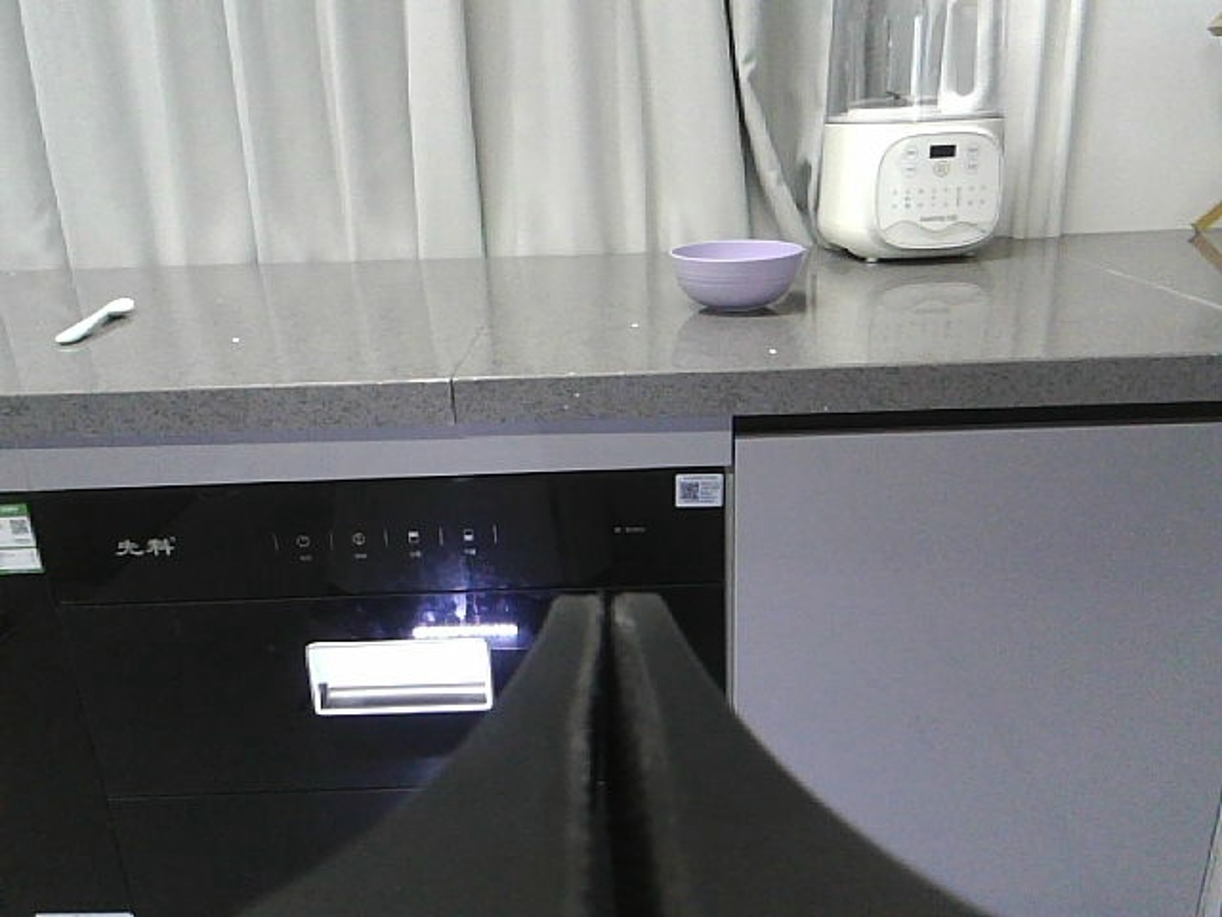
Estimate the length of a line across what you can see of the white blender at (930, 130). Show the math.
Actual span: about 20.5 cm
Endpoints: (826, 129), (1002, 131)
Apparent span = sqrt((1002 - 826)^2 + (131 - 129)^2) = 176 px
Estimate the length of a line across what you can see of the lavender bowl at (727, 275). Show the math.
Actual span: about 11.7 cm
Endpoints: (676, 278), (796, 272)
Apparent span = sqrt((796 - 676)^2 + (278 - 272)^2) = 120 px
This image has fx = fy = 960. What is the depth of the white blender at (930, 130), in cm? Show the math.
Depth = focal length * actual span / apparent span = 960 * 20.5 / 176 = 111.8 cm
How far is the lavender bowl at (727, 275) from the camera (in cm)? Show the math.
Depth = focal length * actual span / apparent span = 960 * 11.7 / 120 = 93.6 cm
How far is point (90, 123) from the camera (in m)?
1.332
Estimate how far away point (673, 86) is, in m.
1.316
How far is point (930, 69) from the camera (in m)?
1.178
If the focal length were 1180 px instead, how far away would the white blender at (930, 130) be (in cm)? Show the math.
Depth = focal length * actual span / apparent span = 1180 * 20.5 / 176 = 137.4 cm
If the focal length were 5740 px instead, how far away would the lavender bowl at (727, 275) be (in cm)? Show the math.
Depth = focal length * actual span / apparent span = 5740 * 11.7 / 120 = 559.6 cm
